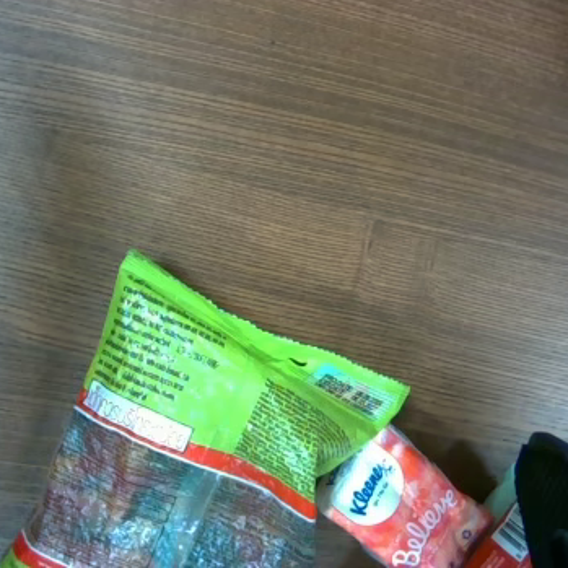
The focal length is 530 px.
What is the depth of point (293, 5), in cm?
27.3
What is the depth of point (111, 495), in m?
0.229
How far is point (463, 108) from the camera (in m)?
0.286
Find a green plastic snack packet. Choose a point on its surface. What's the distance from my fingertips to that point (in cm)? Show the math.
Where the fingertips would meet: at (251, 462), depth ≈ 9.5 cm
Green plastic snack packet: at (225, 410), depth ≈ 22.2 cm
Ahead = object depth - fingertip depth = 22.2 - 9.5 = 12.7 cm
Right of the fingertips ≈ -1.2 cm
Down from the fingertips ≈ 2.3 cm
Distance = √(ahead² + right² + down²) = √(12.7² + (-1.2)² + 2.3²) = 13.0 cm
